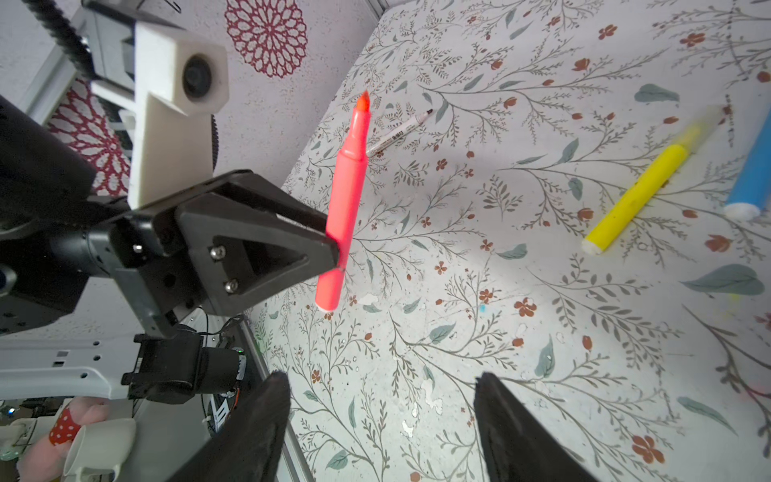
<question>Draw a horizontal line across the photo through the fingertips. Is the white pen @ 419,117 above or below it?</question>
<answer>Above.</answer>
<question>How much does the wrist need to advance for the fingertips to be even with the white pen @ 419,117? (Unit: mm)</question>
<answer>About 376 mm.</answer>
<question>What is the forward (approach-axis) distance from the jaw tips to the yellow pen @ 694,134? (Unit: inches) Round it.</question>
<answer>About 6 in.</answer>
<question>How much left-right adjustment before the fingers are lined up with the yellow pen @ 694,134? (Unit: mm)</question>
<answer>242 mm right.</answer>
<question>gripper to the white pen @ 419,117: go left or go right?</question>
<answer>Right.</answer>
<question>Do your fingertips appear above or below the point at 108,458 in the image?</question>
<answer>Above.</answer>
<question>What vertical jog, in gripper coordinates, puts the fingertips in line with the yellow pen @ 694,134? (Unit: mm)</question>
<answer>58 mm up.</answer>
